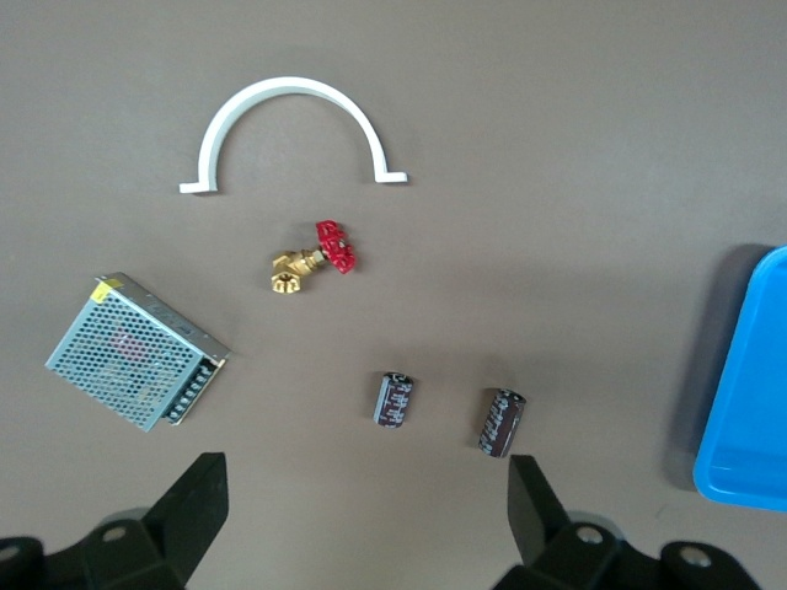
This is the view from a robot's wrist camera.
is the gripper right of the valve? Return JSON.
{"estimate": true}
so is the capacitor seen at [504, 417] within 150 mm of the fingertips in a straight line or what? Return JSON.
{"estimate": false}
Would the fingertips end up beyond the valve if the gripper moved forward exactly 500 mm? Return JSON.
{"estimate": true}
In the frame, which way do you look from the capacitor to find the valve: down or up? Return JSON.
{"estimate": "up"}
